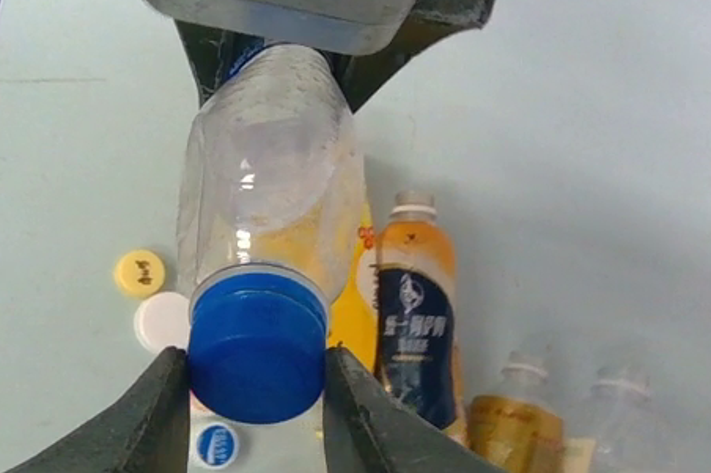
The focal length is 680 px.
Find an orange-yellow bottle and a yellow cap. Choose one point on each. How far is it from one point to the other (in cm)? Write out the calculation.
Orange-yellow bottle: at (417, 258), depth ≈ 43.9 cm
Yellow cap: at (139, 269), depth ≈ 42.1 cm
Difference in the image plane ≈ 17.7 cm
Depth difference = 43.9 − 42.1 = 1.8 cm
Total distance = √(difference in the image plane² + depth difference²) = √(17.7² + 1.8²) = 17.8 cm
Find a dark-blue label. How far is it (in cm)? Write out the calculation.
Position in the image: (412, 300)
Opposite edges: (378, 349), (452, 346)
Size in the image = √((452 − 378)² + (349 − 346)²) = 74 px
Real size ≈ 4.7 cm
Depth = focal length × real size / size in the image = 680 × 4.7 / 74 = 43.2 cm
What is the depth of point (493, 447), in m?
0.450
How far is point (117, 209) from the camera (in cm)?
43.1
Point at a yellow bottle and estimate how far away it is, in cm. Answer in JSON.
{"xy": [515, 423], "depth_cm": 45.2}
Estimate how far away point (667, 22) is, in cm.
67.2
